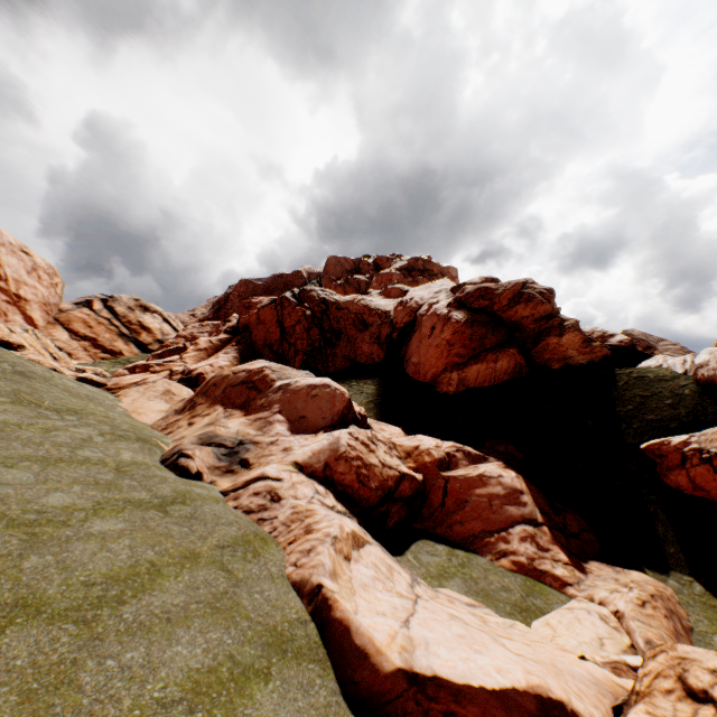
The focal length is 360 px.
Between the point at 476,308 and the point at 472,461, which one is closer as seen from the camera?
the point at 472,461

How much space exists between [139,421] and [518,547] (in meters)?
21.1

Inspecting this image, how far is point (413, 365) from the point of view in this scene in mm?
33656

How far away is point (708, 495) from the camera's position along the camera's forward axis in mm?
17562

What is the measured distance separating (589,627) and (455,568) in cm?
473

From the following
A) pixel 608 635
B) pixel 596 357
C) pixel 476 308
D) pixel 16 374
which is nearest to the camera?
pixel 608 635

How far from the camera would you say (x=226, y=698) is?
589 centimetres

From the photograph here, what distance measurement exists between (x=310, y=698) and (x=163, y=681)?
254 centimetres

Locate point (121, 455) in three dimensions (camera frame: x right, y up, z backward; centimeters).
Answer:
(-910, -372, -1377)

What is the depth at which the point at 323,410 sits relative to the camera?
1912 centimetres

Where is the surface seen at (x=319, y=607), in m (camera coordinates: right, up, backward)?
(-0.89, -5.74, -8.25)

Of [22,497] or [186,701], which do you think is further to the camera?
[22,497]

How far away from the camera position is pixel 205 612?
742 cm

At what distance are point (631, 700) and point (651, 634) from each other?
585cm

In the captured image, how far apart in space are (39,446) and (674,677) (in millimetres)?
17799

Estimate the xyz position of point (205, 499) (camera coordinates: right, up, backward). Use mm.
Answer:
(-5242, -4820, -12289)

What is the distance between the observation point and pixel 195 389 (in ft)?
107

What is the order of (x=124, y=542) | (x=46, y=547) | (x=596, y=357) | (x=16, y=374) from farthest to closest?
1. (x=596, y=357)
2. (x=16, y=374)
3. (x=124, y=542)
4. (x=46, y=547)

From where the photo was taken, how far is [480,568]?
1509 cm

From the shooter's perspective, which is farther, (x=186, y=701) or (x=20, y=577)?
(x=20, y=577)

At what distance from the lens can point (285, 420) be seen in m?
19.0

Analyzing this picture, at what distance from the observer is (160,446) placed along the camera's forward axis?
54.6ft

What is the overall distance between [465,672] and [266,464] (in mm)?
11322
